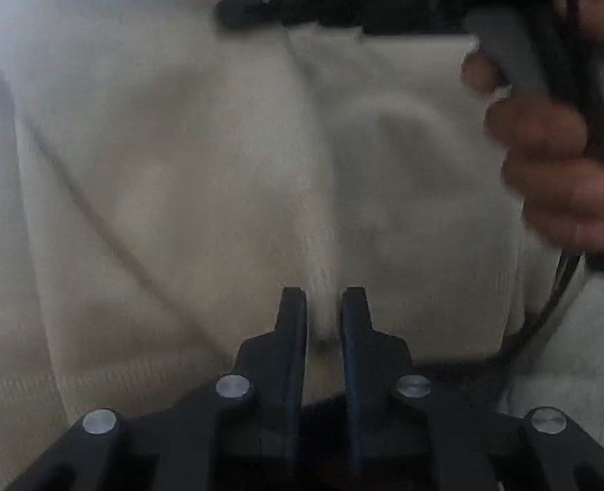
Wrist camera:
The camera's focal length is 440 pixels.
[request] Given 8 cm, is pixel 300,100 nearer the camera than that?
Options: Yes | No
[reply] No
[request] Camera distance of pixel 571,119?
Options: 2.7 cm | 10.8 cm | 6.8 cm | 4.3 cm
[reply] 10.8 cm
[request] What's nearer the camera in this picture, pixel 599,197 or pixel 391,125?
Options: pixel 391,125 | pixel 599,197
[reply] pixel 599,197
